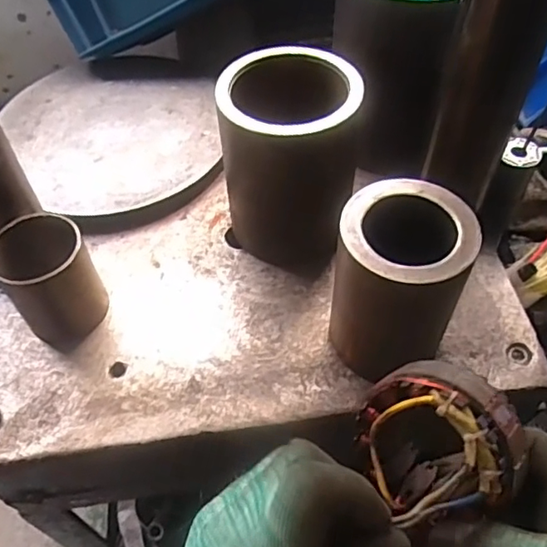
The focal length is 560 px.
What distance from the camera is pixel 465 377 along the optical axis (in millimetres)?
290

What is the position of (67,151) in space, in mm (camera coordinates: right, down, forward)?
(-217, -128, 585)

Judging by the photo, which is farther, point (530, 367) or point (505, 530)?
point (530, 367)

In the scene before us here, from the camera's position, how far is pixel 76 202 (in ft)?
1.762

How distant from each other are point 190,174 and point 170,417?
0.816 ft

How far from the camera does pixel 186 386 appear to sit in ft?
1.439

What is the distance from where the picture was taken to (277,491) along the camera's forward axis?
0.236m

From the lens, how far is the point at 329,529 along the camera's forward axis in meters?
0.232

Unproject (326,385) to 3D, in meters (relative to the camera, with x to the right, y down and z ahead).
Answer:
(0.041, 0.088, 0.436)

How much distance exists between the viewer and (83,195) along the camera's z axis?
543mm

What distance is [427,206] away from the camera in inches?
14.73

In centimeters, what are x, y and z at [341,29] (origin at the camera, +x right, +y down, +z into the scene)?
(6.2, -22.2, 50.6)

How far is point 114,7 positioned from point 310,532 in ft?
1.945

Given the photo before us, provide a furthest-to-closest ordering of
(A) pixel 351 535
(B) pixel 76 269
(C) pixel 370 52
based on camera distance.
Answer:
(C) pixel 370 52 → (B) pixel 76 269 → (A) pixel 351 535

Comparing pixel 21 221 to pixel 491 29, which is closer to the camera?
pixel 491 29

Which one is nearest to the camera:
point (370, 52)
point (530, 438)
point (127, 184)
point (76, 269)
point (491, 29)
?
point (530, 438)

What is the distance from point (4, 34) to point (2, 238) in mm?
649

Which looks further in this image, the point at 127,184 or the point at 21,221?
the point at 127,184

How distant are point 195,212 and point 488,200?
0.911 ft

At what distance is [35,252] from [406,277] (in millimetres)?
280

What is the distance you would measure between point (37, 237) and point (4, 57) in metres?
0.669

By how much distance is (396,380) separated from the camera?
0.978ft

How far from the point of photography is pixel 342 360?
0.445m
